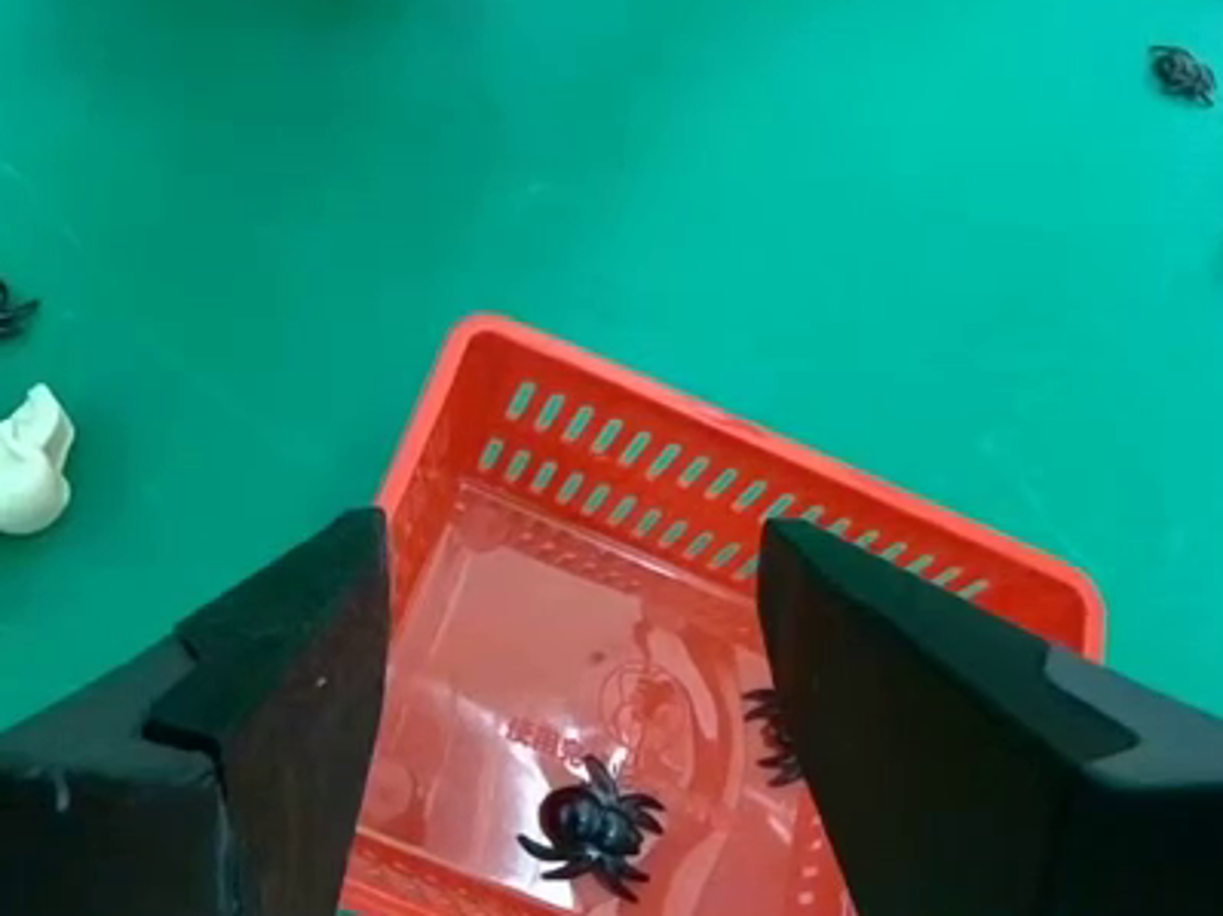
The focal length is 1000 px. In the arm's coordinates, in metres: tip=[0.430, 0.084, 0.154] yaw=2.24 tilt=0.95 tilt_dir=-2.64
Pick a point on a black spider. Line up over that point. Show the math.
Black spider: at (599, 819)
Going straight down, the gripper lands at: (405, 785)
Gap right in the image ≈ 0.044 m
Gap up in the image ≈ -0.006 m
Image right, in the arm's axes = (cos(yaw), sin(yaw)) = (cos(2.24), sin(2.24)) = (-0.620, 0.784)
Image up, in the arm's axes = (-sin(yaw), cos(yaw)) = (-0.784, -0.620)
Move = gap right × image right + gap up × image up = 0.044 × (-0.620, 0.784) + (-0.006) × (-0.784, -0.620) = (-0.023, 0.038) m
New position = tip + move = (0.430, 0.084) + (-0.023, 0.038) = (0.407, 0.122) m
Distance to move = √((-0.023)² + 0.038²) = 0.044 m
Lined up to begin with (within 0.02 m)? 0.044 ≥ 0.02, so no
